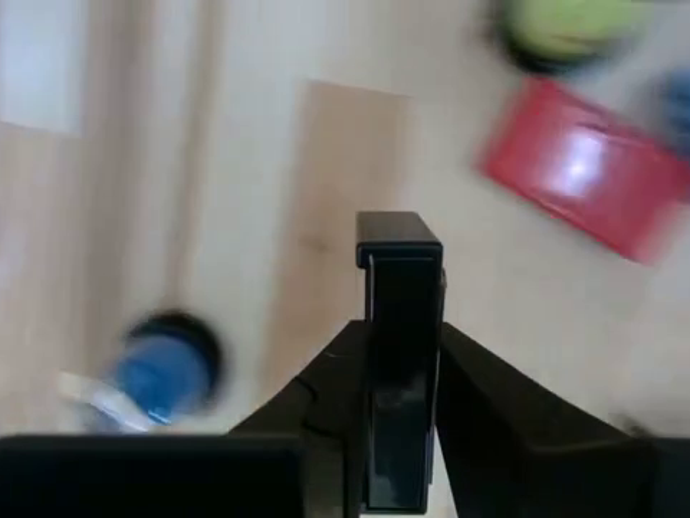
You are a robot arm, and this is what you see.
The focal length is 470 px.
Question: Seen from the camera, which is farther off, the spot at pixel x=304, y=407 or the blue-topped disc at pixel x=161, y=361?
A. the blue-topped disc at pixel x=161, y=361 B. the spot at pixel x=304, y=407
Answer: A

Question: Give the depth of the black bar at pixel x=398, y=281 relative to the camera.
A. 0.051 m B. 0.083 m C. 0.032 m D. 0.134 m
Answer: B

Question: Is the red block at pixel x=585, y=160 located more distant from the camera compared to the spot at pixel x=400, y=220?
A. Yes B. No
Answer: A

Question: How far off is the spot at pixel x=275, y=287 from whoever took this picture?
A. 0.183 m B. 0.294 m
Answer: A

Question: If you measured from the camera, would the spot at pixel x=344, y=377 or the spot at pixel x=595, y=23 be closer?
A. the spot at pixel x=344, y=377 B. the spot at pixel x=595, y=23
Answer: A

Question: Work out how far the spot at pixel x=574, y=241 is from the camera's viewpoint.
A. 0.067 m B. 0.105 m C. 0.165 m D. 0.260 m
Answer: C

